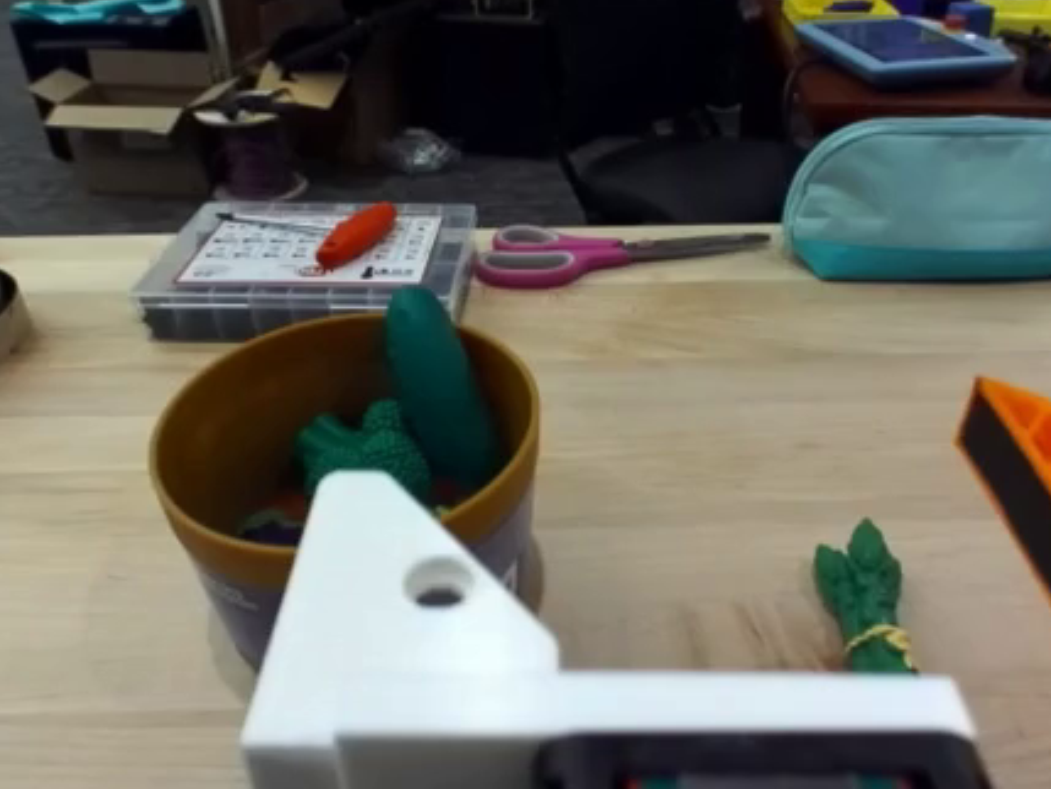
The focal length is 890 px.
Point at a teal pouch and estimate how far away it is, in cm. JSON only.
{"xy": [932, 199], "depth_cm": 57.6}
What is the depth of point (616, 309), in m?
0.570
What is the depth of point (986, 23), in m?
1.429
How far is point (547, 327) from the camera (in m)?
0.554
